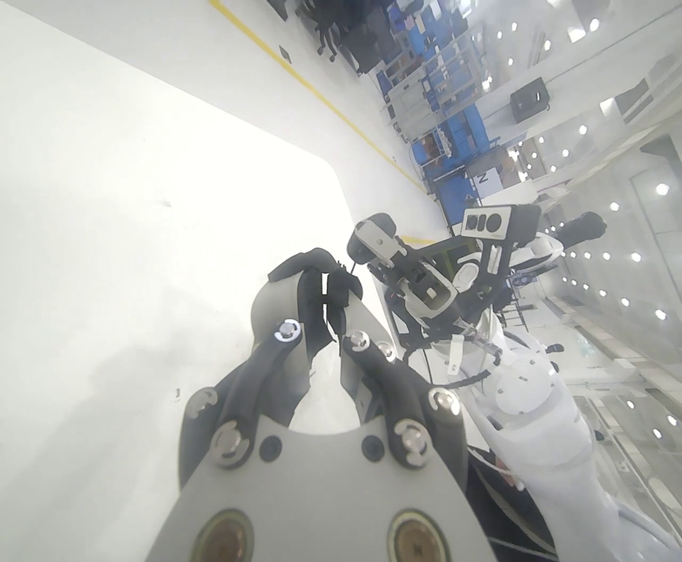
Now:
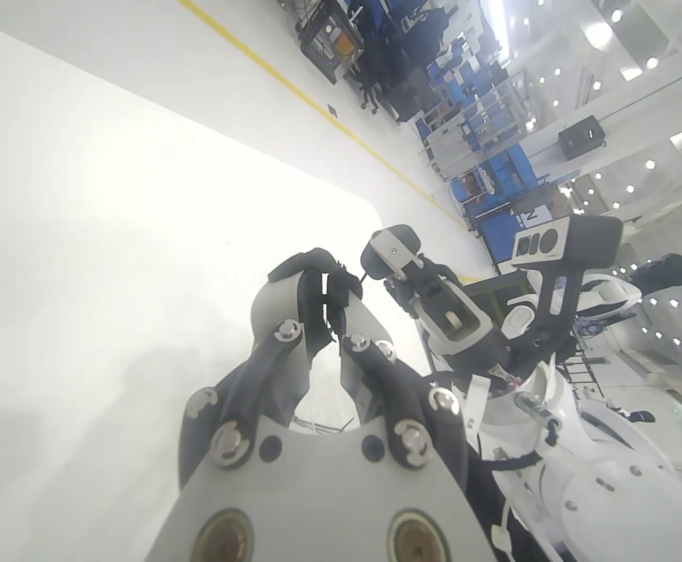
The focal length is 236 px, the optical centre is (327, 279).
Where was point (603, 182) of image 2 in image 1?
[545, 146]
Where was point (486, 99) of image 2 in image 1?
[446, 53]
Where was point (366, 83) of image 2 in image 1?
[322, 23]
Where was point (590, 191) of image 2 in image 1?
[533, 155]
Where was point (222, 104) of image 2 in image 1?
[147, 35]
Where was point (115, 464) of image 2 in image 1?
[64, 439]
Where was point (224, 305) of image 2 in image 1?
[170, 273]
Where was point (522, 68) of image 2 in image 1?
[482, 20]
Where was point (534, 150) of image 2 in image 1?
[488, 111]
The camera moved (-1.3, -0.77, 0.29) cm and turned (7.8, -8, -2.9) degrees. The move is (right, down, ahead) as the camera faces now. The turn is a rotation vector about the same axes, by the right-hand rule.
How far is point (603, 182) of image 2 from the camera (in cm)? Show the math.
In image 1: (545, 146)
Lens distortion: small
With the camera's turn undone = (545, 146) rotated by (-7.8, 8, 2.9) degrees = (603, 182)
Shift in x = 603 - 603 = 0 px, too small to triangulate
Estimated depth ≈ 547.6 cm
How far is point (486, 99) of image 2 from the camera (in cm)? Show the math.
In image 1: (446, 53)
Lens distortion: small
With the camera's turn undone = (446, 53) rotated by (-7.8, 8, 2.9) degrees = (485, 99)
Shift in x = 485 - 486 = -1 px, too small to triangulate
Estimated depth ≈ 479.1 cm
